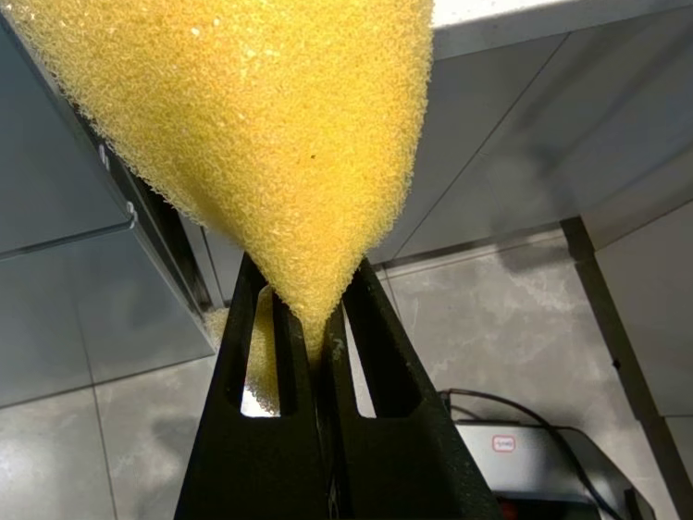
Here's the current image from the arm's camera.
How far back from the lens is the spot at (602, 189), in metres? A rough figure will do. 0.89
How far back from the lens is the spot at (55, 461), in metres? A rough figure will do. 1.00
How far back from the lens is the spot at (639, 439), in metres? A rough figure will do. 1.12
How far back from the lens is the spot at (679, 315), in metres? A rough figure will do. 0.99
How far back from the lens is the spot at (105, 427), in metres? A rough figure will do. 1.03
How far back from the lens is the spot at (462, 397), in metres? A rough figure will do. 1.10
